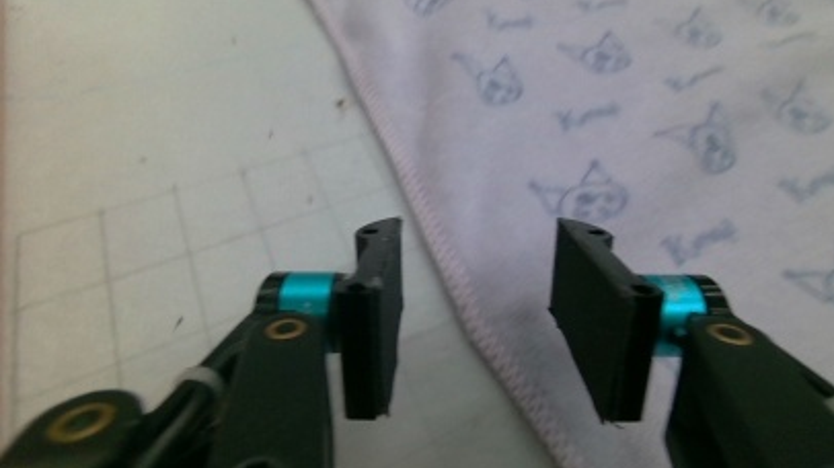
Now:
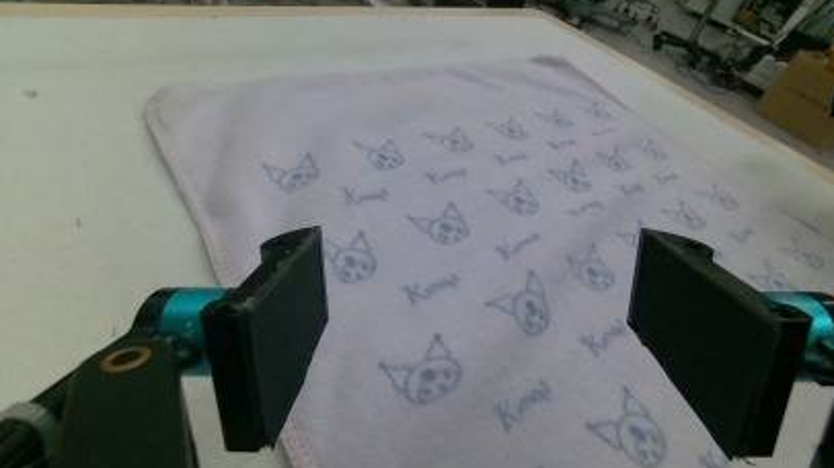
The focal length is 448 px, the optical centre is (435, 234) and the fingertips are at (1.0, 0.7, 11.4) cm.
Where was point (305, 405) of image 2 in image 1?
[451, 213]
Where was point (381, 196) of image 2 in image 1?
[526, 22]
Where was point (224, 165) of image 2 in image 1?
out of view
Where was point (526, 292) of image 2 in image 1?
[708, 125]
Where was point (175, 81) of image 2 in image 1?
out of view
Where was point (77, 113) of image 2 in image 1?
out of view
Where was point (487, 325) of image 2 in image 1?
[657, 155]
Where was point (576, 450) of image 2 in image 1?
[769, 295]
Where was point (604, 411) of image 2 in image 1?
[810, 261]
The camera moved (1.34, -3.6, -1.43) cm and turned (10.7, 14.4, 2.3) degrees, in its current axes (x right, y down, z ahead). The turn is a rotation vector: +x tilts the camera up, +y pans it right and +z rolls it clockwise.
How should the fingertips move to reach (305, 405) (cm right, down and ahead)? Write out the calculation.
Same point in image 1: (451, 213)
Lens distortion: small
With the camera's turn undone = (451, 213) rotated by (-10.7, -14.4, -2.3) degrees = (337, 300)
Parallax in y = 300 − 405 = -105 px
Pixels from centre = 300 − 234 = 66 px
Depth = (focal length × move down − pixels from centre × move ahead) ÷ parallax = (448 × (-3.6) − 66 × (-1.43)) ÷ (-105) = (-1612.8 − (-94.38)) ÷ (-105) = -1518.42 ÷ (-105) = 14.5 cm
Right of the camera = (x − centre x) × depth ÷ focal length = (305 − 435) × 14.5 ÷ 448 = -4.2 cm
Down from the camera = (y − centre y) × depth ÷ focal length = (405 − 234) × 14.5 ÷ 448 = 5.5 cm
Offset = (right, down, depth) − fingertips = (-4.2, 5.5, 14.5) − (1.0, 0.7, 11.4) = (-5.2, 4.8, 3.1) cm
Would the fingertips close on that exact spot? no
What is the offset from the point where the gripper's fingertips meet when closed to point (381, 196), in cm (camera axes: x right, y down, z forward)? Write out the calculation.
Same point in image 1: (526, 22)
Lens distortion: small
With the camera's turn undone = (526, 22) rotated by (-10.7, -14.4, -2.3) degrees = (403, 119)
Parallax in y = 119 − 196 = -77 px
Pixels from centre = 119 − 234 = -115 px
Depth = (focal length × move down − pixels from centre × move ahead) ÷ parallax = (448 × (-3.6) − (-115) × (-1.43)) ÷ (-77) = (-1612.8 − 164.45) ÷ (-77) = -1777.25 ÷ (-77) = 23.1 cm
Right of the camera = (x − centre x) × depth ÷ focal length = (381 − 435) × 23.1 ÷ 448 = -2.8 cm
Down from the camera = (y − centre y) × depth ÷ focal length = (196 − 234) × 23.1 ÷ 448 = -2.0 cm
Offset = (right, down, depth) − fingertips = (-2.8, -2.0, 23.1) − (1.0, 0.7, 11.4) = (-3.8, -2.7, 11.7) cm
Would the fingertips close on that exact spot? no
